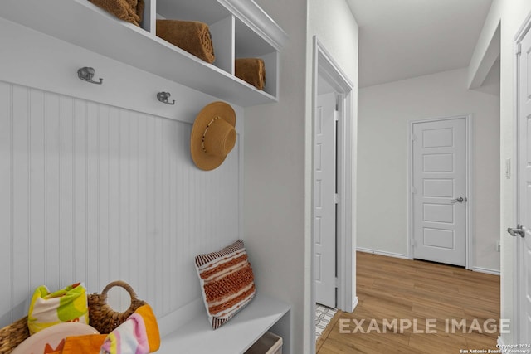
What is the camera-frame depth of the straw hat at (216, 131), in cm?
130.8
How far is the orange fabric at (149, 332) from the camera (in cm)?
78.6
